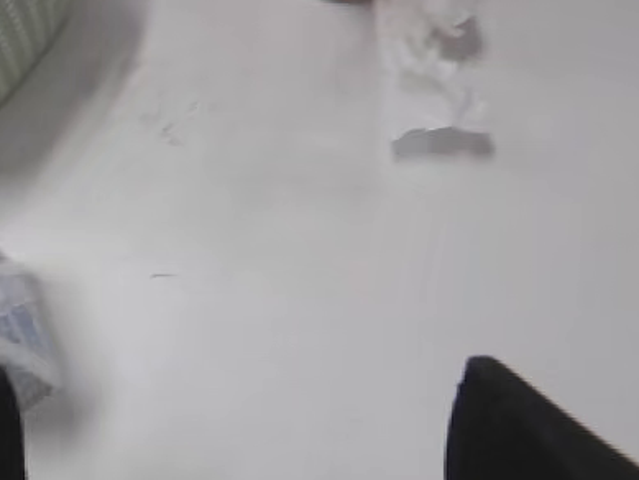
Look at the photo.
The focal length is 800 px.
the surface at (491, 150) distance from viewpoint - 35.8 centimetres
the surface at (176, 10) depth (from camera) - 37.5 centimetres
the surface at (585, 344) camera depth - 33.0 centimetres
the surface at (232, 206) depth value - 34.3 centimetres
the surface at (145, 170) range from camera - 34.7 centimetres
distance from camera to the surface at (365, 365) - 32.2 centimetres
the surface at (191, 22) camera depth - 37.3 centimetres
